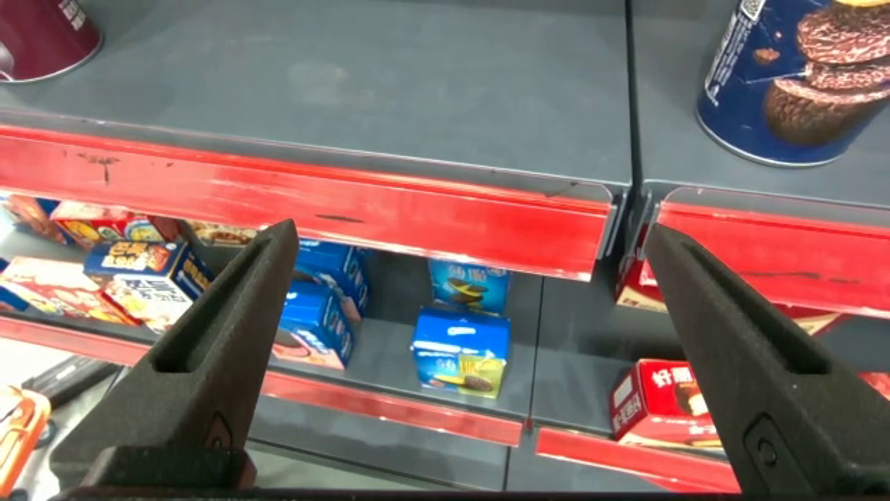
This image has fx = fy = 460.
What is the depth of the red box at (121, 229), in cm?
62.0
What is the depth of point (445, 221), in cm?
21.6
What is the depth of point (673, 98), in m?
0.220
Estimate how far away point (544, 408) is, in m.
0.533
